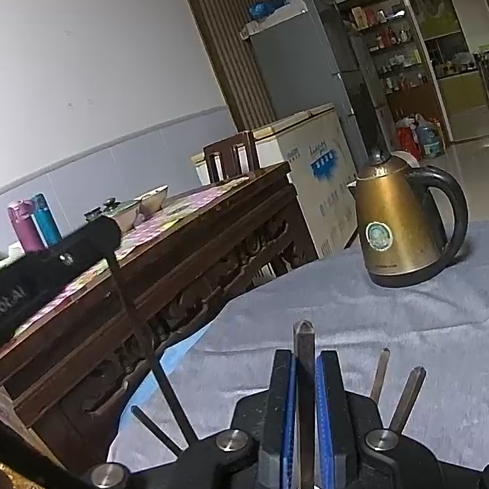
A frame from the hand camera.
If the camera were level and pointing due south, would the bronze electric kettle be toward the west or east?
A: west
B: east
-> A: west
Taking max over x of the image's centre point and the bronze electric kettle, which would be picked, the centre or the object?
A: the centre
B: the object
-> B: the object
